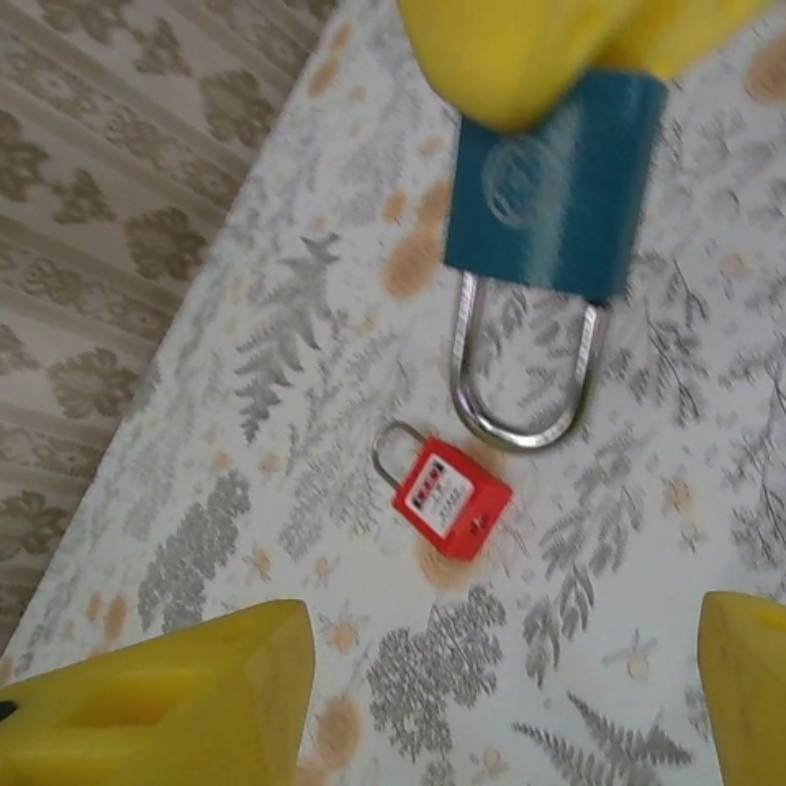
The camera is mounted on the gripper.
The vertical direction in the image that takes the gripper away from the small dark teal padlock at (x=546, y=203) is down.
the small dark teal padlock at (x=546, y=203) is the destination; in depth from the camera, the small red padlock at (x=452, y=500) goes closer
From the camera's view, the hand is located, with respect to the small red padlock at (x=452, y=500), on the right.
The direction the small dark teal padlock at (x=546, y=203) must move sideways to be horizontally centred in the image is left.
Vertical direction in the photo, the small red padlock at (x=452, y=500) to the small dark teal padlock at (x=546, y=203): up.
